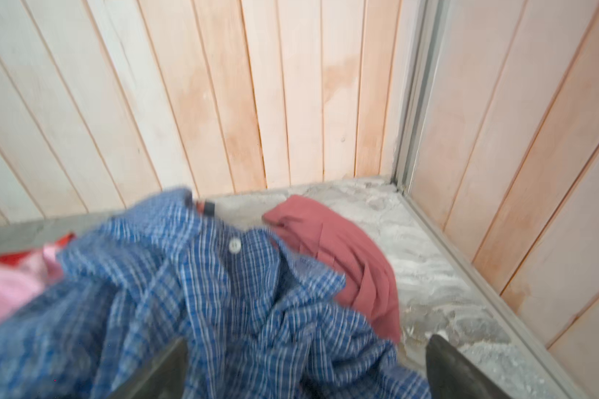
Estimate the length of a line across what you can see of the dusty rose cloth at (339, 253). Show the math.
True size ≈ 23.4 cm
Edge pixels: (289, 198), (399, 320)
Size in pixels = √((399 - 289)² + (320 - 198)²) = 164 px
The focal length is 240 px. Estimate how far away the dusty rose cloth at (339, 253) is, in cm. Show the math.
Depth = focal length · true size / size in pixels = 240 · 23.4 / 164 = 34.2 cm
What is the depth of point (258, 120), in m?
0.440
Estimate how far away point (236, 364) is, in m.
0.172
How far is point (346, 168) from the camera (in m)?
0.514
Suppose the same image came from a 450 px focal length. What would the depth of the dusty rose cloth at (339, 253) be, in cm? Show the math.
Depth = focal length · true size / size in pixels = 450 · 23.4 / 164 = 64.2 cm
